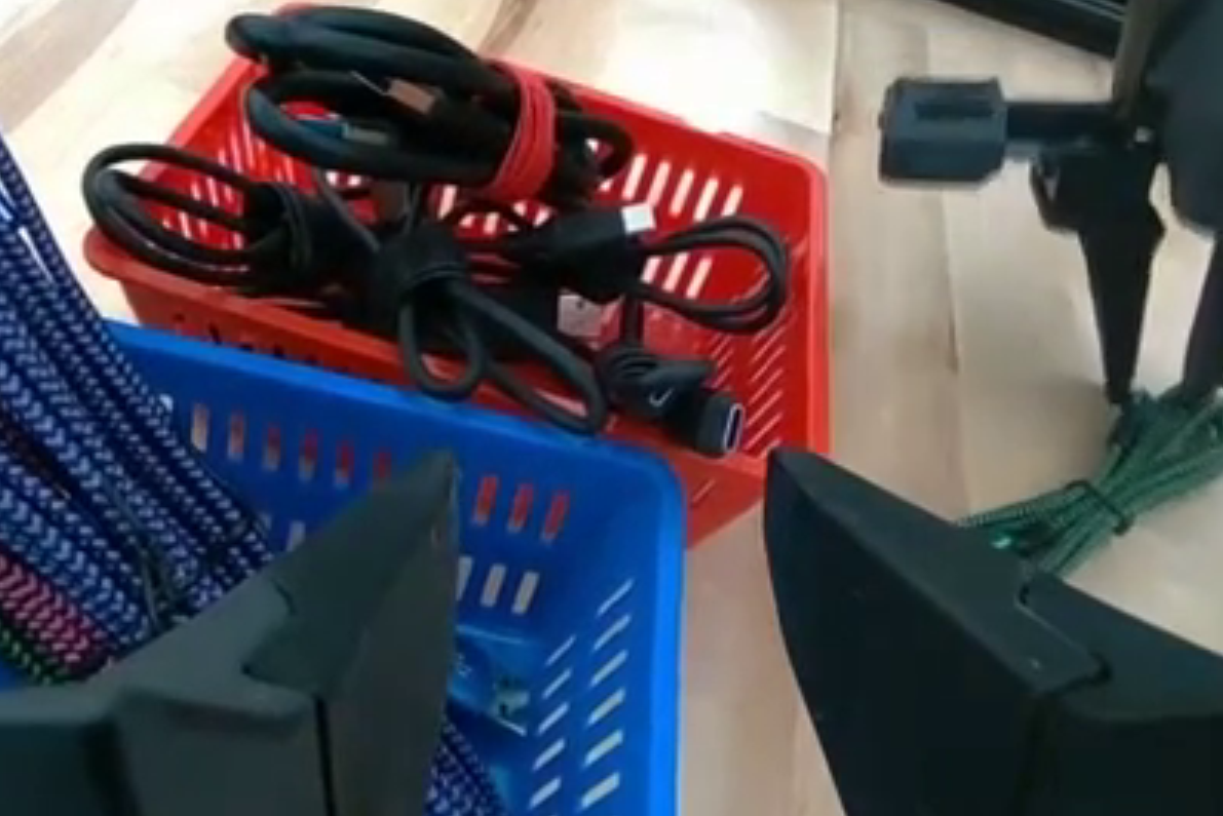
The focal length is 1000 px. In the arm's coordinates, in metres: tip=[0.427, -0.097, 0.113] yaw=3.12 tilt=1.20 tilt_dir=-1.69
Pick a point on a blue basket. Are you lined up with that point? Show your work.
Blue basket: pixel (571, 503)
Spot straight below the gripper: (466, 800)
Offset right in the image ≈ 0.014 m
Offset up in the image ≈ 0.050 m
Image right, in the arm's axes = (cos(yaw), sin(yaw)) = (cos(3.12), sin(3.12)) = (-1.000, 0.022)
Image up, in the arm's axes = (-sin(yaw), cos(yaw)) = (-0.022, -1.000)
Move = offset right × image right + offset up × image up = 0.014 × (-1.000, 0.022) + 0.050 × (-0.022, -1.000) = (-0.015, -0.050) m
New position = tip + move = (0.427, -0.097) + (-0.015, -0.050) = (0.412, -0.147) m
Distance to move = √((-0.015)² + (-0.050)²) = 0.052 m
Lined up (within 0.02 m)? 0.052 ≥ 0.02, so no
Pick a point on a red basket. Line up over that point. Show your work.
Red basket: pixel (700, 177)
Spot straight below the gripper: (466, 800)
Offset right in the image ≈ 0.051 m
Offset up in the image ≈ 0.162 m
Image right, in the arm's axes = (cos(yaw), sin(yaw)) = (cos(3.12), sin(3.12)) = (-1.000, 0.022)
Image up, in the arm's axes = (-sin(yaw), cos(yaw)) = (-0.022, -1.000)
Move = offset right × image right + offset up × image up = 0.051 × (-1.000, 0.022) + 0.162 × (-0.022, -1.000) = (-0.055, -0.161) m
New position = tip + move = (0.427, -0.097) + (-0.055, -0.161) = (0.372, -0.258) m
Distance to move = √((-0.055)² + (-0.161)²) = 0.170 m
Lined up already (within 0.02 m)? 0.170 ≥ 0.02, so no
